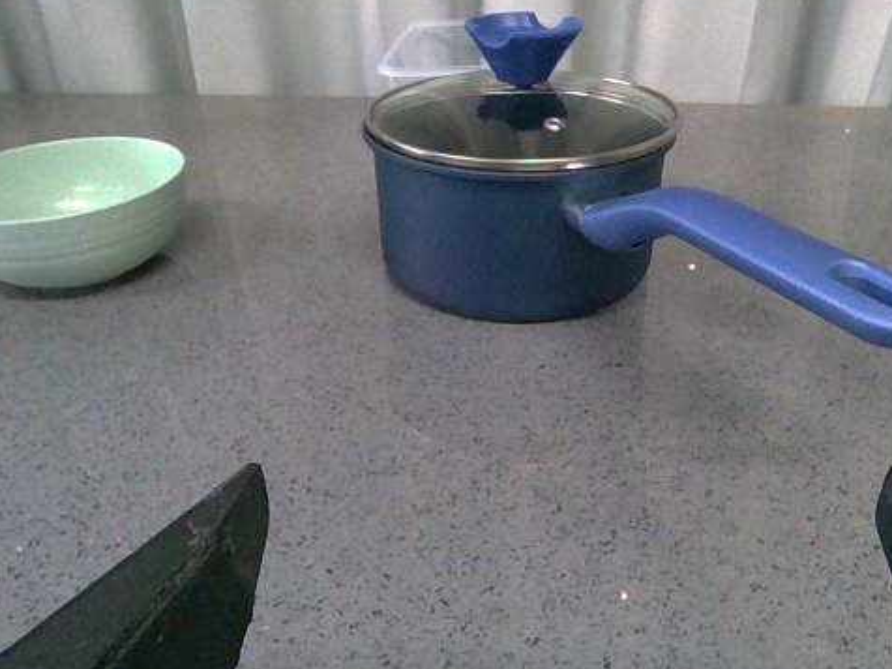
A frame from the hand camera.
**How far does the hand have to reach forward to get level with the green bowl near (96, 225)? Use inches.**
Roughly 11.1 in

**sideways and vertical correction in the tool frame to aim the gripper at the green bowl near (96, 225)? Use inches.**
Left: 8.5 in, down: 3.2 in

